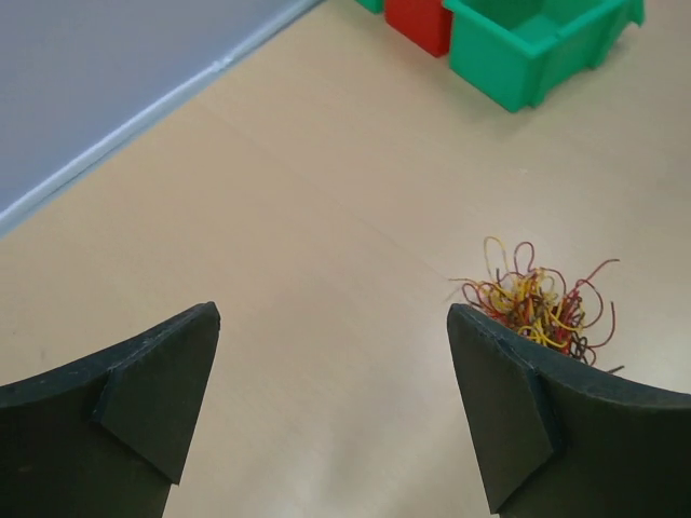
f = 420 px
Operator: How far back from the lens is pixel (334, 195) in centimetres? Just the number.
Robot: 41.5
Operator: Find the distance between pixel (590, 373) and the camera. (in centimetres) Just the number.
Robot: 8.4
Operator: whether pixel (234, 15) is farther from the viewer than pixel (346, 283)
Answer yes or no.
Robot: yes
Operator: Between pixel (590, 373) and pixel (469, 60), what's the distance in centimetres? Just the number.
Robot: 44.1
